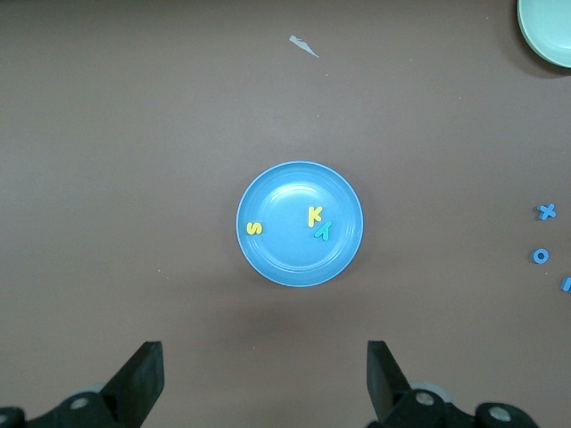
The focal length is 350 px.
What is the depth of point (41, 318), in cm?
56.8
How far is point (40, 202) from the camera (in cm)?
55.3
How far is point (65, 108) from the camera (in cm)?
54.2
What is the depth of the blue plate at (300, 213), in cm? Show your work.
Actual size ~ 19.7 cm
Opposite edges: (236, 224), (362, 224)
Size in the image = 362 - 236 = 126 px
Distance from the camera = focal length * actual size / size in the image = 350 * 19.7 / 126 = 54.7 cm
